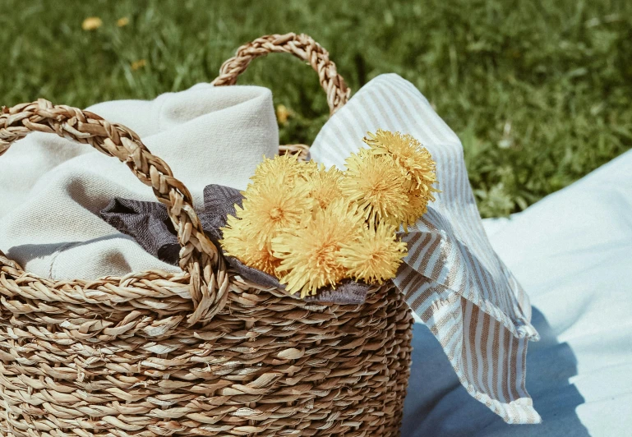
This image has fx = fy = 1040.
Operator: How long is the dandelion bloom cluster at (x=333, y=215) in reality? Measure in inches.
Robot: 4 inches.
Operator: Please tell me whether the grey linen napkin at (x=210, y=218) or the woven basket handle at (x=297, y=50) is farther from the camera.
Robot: The woven basket handle.
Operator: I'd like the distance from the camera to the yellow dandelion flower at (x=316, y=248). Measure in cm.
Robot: 50 centimeters.
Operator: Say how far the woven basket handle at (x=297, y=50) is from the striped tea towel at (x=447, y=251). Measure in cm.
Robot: 20 centimeters.
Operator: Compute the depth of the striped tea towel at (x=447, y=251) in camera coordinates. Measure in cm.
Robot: 56 centimeters.
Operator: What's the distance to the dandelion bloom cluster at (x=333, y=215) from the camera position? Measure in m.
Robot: 0.51 meters.
